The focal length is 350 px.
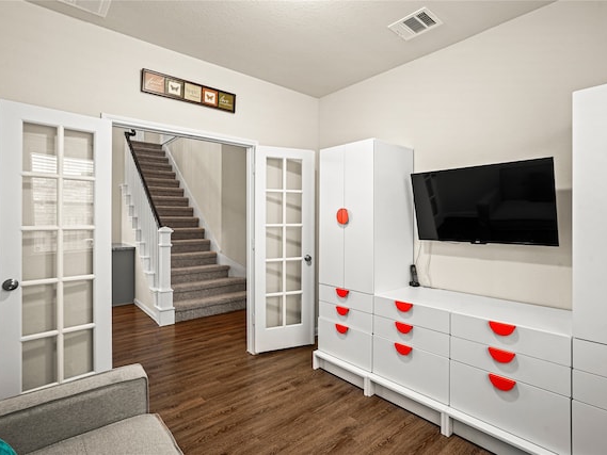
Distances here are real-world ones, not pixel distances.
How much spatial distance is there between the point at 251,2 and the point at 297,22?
1.18ft

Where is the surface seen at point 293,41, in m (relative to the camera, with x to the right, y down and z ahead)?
(-0.07, -1.47, 2.72)

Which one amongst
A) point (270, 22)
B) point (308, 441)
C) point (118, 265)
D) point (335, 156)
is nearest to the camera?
point (308, 441)

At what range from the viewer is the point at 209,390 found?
2.68m

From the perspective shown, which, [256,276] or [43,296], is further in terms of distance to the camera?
[256,276]

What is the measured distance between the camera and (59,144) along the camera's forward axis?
2263 millimetres

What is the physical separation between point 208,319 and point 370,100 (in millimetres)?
3307

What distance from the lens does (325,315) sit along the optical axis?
3.06 meters

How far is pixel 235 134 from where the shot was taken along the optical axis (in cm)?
329

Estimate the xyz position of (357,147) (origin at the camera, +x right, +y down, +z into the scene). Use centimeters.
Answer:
(44, -64, 277)

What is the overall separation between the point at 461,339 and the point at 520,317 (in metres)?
0.36

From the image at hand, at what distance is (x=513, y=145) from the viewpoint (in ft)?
7.74

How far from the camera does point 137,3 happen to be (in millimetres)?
2296

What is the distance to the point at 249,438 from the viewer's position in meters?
2.10

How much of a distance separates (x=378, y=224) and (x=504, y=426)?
1.47 meters

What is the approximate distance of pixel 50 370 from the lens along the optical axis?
7.50 feet

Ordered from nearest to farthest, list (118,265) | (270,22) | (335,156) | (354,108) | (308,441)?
(308,441) < (270,22) < (335,156) < (354,108) < (118,265)

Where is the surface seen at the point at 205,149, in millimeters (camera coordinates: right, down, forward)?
(-1709, -1361, 6097)

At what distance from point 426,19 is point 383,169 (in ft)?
3.50

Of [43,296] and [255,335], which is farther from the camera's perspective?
[255,335]

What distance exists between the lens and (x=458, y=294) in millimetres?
2592

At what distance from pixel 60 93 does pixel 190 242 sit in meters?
3.39

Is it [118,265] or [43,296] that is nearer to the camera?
[43,296]
